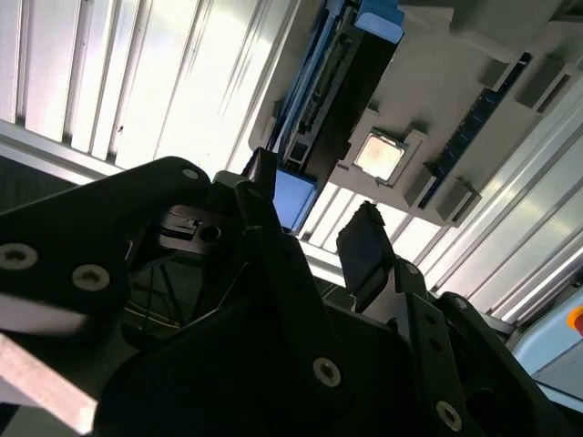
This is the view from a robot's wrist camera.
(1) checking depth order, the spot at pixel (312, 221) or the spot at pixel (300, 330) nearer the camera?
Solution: Of the spot at pixel (312, 221) and the spot at pixel (300, 330), the one in front from the camera's view is the spot at pixel (300, 330).
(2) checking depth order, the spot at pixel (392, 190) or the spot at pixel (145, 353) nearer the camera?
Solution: Of the spot at pixel (392, 190) and the spot at pixel (145, 353), the one in front from the camera's view is the spot at pixel (145, 353).
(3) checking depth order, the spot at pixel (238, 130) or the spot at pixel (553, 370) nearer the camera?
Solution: Of the spot at pixel (238, 130) and the spot at pixel (553, 370), the one in front from the camera's view is the spot at pixel (238, 130).
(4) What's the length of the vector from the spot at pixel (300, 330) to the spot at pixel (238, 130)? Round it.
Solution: Between the spot at pixel (300, 330) and the spot at pixel (238, 130), the distance is 0.27 meters.
